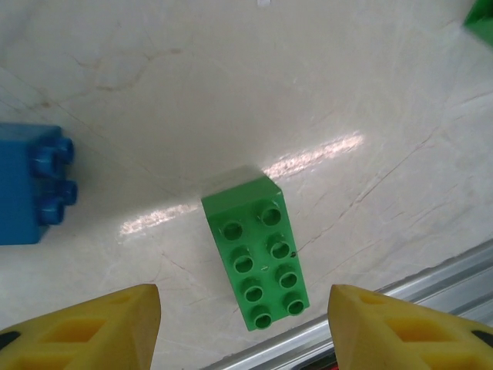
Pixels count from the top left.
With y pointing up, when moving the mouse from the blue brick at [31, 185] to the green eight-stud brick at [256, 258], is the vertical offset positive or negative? negative
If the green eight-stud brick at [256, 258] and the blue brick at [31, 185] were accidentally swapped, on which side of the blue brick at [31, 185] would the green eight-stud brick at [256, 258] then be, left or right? left
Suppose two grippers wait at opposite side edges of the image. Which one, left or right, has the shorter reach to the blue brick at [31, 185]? left
